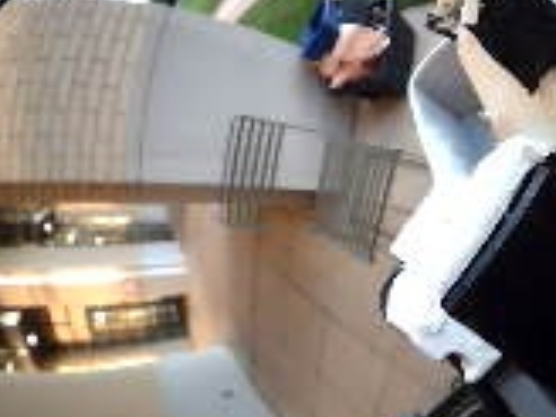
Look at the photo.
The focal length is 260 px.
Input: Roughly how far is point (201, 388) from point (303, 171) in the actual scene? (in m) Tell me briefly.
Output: distance from point (201, 388) to point (303, 171) is roughly 3.365 m
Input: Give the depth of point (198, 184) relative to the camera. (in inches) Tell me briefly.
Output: The distance between the lens and point (198, 184) is 48.7 in.
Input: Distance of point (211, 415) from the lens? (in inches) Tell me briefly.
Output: The distance from the camera to point (211, 415) is 106.2 in.
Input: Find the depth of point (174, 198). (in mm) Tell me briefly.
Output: From where the picture was taken, point (174, 198) is about 1349 mm away.
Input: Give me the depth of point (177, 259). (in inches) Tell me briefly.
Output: Point (177, 259) has a depth from the camera of 210.8 in.
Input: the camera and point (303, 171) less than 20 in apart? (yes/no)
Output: No
